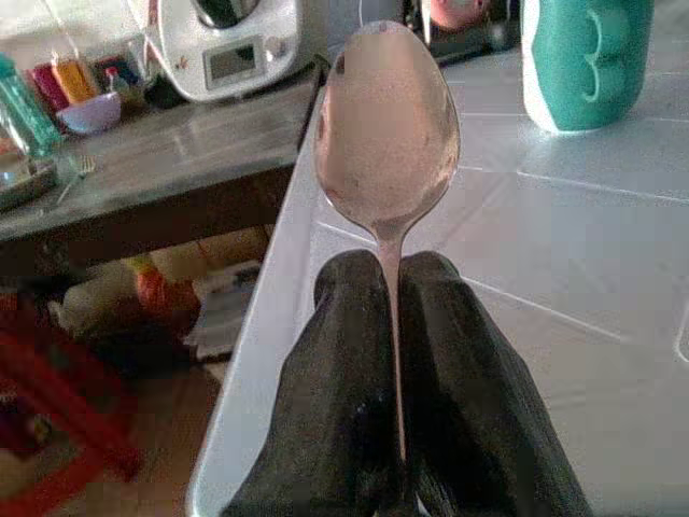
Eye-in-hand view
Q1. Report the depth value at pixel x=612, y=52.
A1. 0.266 m

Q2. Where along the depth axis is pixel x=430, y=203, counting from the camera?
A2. 0.116 m

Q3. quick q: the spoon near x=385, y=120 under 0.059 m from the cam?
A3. no

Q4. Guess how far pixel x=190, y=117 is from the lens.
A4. 0.872 m

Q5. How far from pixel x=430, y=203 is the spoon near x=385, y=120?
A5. 0.026 m

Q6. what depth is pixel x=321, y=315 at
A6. 0.075 m

